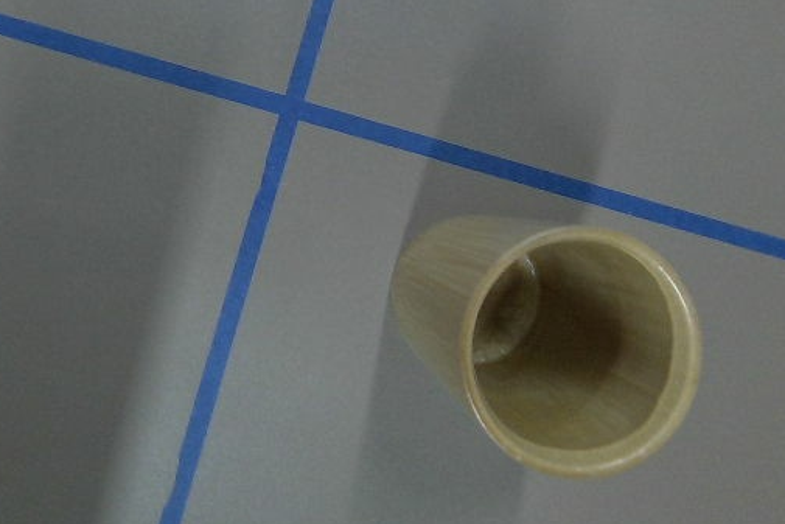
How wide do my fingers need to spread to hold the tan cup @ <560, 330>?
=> approximately 0.083 metres
